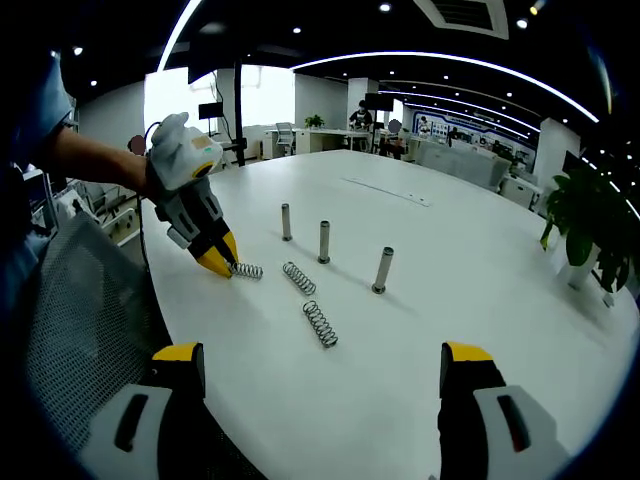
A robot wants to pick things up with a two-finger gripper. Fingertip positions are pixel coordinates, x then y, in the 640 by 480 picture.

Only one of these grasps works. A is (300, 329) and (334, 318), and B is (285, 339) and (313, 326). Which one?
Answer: A

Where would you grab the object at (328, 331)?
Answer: [[301, 330], [334, 318]]

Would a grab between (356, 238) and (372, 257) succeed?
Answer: No

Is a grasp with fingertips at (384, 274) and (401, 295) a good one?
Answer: No

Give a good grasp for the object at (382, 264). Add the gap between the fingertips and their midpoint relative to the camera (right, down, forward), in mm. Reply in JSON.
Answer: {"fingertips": [[377, 263], [388, 281]], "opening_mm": 33, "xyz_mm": [67, 28, 232]}

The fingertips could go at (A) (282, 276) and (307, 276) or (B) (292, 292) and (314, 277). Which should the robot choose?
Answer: B

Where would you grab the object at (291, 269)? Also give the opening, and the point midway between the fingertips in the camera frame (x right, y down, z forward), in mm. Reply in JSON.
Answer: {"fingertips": [[284, 281], [305, 272]], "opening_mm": 31, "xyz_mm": [-36, 36, 258]}

